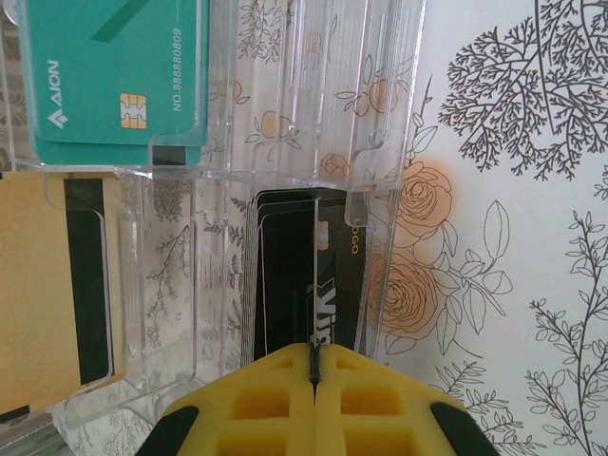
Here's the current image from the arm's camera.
Prompt: Is the point at (271, 401) located more distant from the camera compared to the point at (572, 123)?
Response: No.

Prompt: Please tell me whether the point at (287, 369) or the point at (366, 35) is farther from the camera.
Response: The point at (366, 35).

Prompt: Find the distance between the point at (287, 369) and the point at (365, 124). Roughly is fine.
Response: 11 centimetres.

Prompt: How far does the point at (497, 221) lie from the point of view of this shot? Roughly is fine.
Response: 13 centimetres.

Prompt: Roughly how far is the point at (84, 201) from the point at (366, 35) in the actual scene? Roughly is fine.
Response: 13 centimetres.

